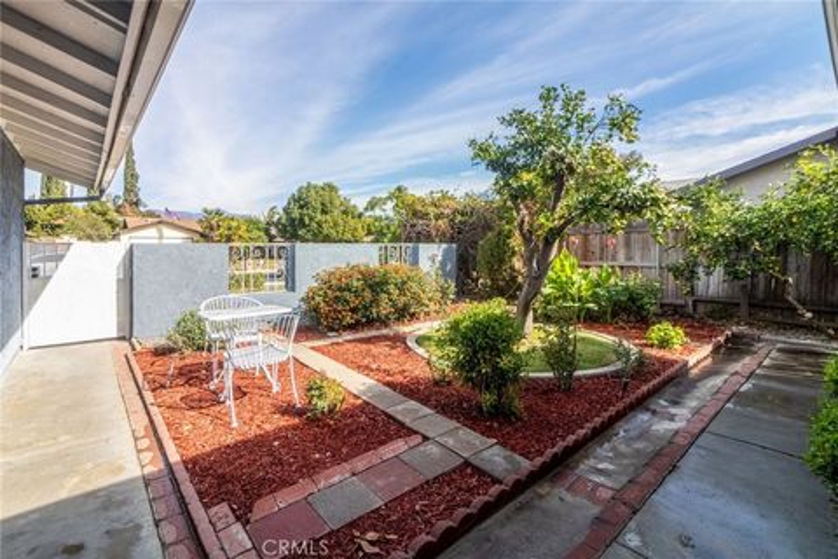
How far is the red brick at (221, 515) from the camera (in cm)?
258.2
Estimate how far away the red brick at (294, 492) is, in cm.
279.8
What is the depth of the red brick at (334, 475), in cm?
300.0
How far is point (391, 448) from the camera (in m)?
3.393
